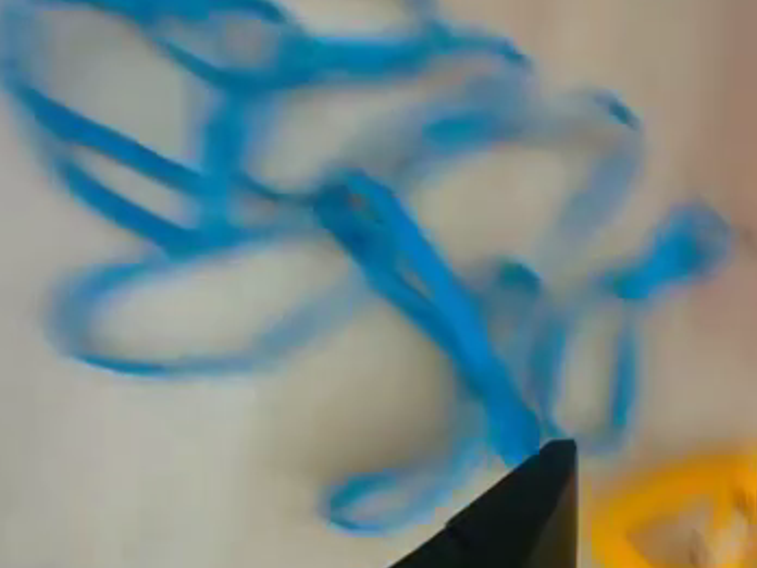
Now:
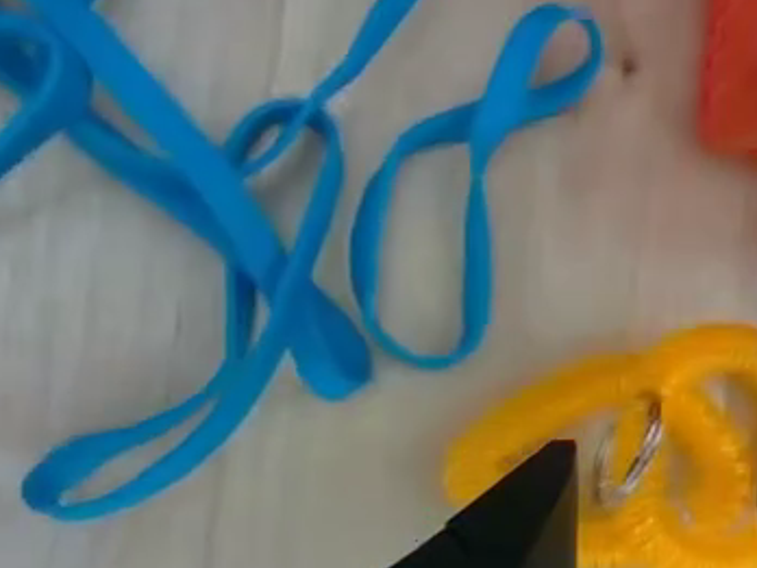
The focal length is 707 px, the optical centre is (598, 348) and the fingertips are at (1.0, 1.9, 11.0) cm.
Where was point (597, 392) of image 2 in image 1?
[702, 479]
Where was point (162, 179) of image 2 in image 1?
[428, 314]
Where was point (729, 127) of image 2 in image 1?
out of view
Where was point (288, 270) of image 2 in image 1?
[496, 377]
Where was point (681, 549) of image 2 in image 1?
out of view
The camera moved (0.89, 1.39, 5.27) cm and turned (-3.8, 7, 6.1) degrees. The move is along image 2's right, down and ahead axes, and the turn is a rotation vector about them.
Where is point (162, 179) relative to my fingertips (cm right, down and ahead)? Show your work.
Match in image 1: (428, 314)
Lens distortion: small
Without the rotation = (428, 314) rotated by (3.8, -7, -6.1) degrees = (327, 288)
Parallax in x = 327 - 162 = 165 px
Pixels from centre = 327 - 598 = -271 px
Depth = (focal length * move right - pixels from centre * move ahead) / parallax = (707 * 0.89 - (-271) * 5.27) / 165 = (629.23 - (-1428.17)) / 165 = 2057.4 / 165 = 12.5 cm
Right of the camera = (x - centre x) * depth / focal length = (162 - 598) * 12.5 / 707 = -7.7 cm
Down from the camera = (y - centre y) * depth / focal length = (179 - 348) * 12.5 / 707 = -3.0 cm
From the fingertips = (right, down, depth) - fingertips = (-7.7, -3.0, 12.5) - (1.0, 1.9, 11.0) = (-8.7, -4.9, 1.5) cm
Would closing now pinch that exact spot? no
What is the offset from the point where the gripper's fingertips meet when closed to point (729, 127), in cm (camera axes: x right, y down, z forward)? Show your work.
Match in image 1: out of view, so can't triangulate
Depth: about 14.8 cm
Right of the camera = (x - centre x) * depth / focal length = (729 - 598) * 14.8 / 707 = 2.7 cm
Down from the camera = (y - centre y) * depth / focal length = (127 - 348) * 14.8 / 707 = -4.6 cm
From the fingertips = (right, down, depth) - fingertips = (2.7, -4.6, 14.8) - (1.0, 1.9, 11.0) = (1.7, -6.5, 3.8) cm
Would closing now pinch that exact spot? no
